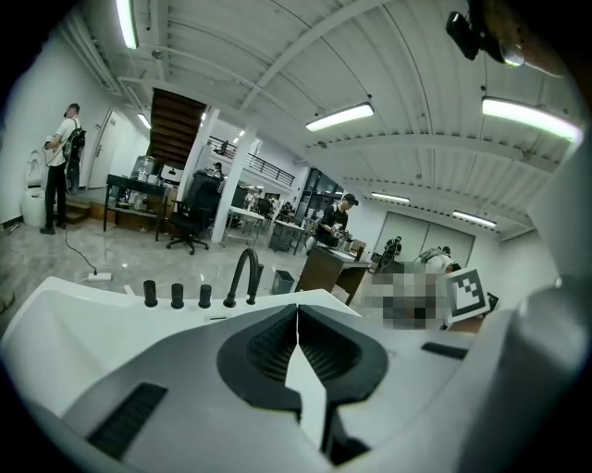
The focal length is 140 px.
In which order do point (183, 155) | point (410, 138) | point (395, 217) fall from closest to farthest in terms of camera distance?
point (410, 138)
point (183, 155)
point (395, 217)

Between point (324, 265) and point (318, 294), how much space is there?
25.22 inches

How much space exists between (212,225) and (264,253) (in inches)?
52.53

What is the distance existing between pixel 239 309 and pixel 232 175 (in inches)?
109.62

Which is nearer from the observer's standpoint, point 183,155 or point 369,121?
point 369,121

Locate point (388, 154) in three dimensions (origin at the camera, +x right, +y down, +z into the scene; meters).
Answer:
(1.965, -1.722, 2.405)

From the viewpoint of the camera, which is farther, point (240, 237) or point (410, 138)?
point (240, 237)

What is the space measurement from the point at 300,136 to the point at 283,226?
2.335m

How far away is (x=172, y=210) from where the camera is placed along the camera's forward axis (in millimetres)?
2286

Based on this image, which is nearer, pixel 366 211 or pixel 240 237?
pixel 240 237

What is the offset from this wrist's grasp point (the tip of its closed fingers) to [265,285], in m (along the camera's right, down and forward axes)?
(-0.439, 0.668, 1.816)

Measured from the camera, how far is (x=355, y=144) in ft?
7.730

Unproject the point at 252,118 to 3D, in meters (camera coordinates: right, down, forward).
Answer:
(-0.904, -2.529, 2.432)

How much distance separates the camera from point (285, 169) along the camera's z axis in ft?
17.843

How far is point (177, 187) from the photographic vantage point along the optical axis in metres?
2.626

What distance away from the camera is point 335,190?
502.9 cm

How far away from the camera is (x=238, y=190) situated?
10.474ft

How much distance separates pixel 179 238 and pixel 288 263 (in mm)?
2252

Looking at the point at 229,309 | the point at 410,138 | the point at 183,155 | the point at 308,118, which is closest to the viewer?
the point at 229,309

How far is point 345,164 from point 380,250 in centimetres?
343.4

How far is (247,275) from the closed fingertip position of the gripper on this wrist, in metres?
2.109

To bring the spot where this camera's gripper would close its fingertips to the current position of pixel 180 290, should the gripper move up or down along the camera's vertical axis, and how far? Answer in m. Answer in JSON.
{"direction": "down", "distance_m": 0.142}

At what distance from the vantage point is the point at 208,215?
202.4 centimetres

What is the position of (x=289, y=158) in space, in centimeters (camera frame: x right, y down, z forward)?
(-24.7, -320.0, 534.6)

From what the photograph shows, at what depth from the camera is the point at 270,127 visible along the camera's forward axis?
2.739m

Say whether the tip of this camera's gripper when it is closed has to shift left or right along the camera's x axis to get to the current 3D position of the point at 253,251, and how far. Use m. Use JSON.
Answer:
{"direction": "left", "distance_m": 0.135}

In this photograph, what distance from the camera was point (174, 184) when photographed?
104.18 inches
